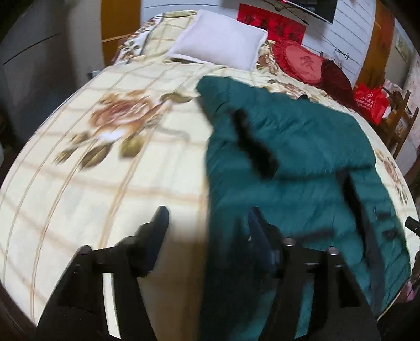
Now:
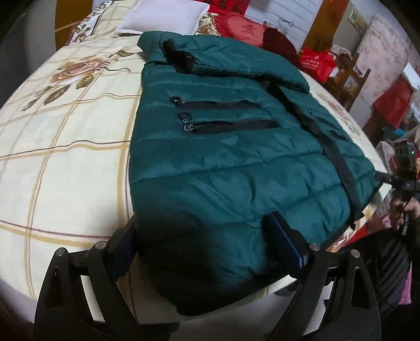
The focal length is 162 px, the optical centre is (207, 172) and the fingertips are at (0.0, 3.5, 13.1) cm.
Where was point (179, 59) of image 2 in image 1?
[257, 152]
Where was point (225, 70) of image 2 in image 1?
[309, 175]
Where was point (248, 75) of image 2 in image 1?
[328, 174]
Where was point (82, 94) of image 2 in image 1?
[128, 173]
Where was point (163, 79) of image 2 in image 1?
[237, 188]
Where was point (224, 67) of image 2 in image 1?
[307, 170]
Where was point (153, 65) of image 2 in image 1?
[221, 147]
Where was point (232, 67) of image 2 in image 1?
[315, 167]
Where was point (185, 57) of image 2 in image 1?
[268, 161]
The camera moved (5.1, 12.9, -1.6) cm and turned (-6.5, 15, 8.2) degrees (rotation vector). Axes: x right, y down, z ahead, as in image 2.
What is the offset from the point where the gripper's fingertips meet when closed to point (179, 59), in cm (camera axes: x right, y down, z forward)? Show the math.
In image 1: (257, 152)
Lens distortion: too large to triangulate
Depth ≈ 21.1 cm
Right of the camera ≈ -4.5 cm
Down from the camera ≈ -18.0 cm
Offset = (right, down, depth) - fingertips = (-4.5, -18.0, 21.1) - (0.0, 3.5, 13.1) = (-4.5, -21.5, 8.0) cm
Between the fingers? no
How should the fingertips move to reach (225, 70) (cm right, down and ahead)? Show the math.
In image 1: (309, 175)
Lens distortion: too large to triangulate
Depth ≈ 21.4 cm
Right of the camera ≈ 2.8 cm
Down from the camera ≈ -15.7 cm
Offset = (right, down, depth) - fingertips = (2.8, -15.7, 21.4) - (0.0, 3.5, 13.1) = (2.8, -19.2, 8.3) cm
Between the fingers? no
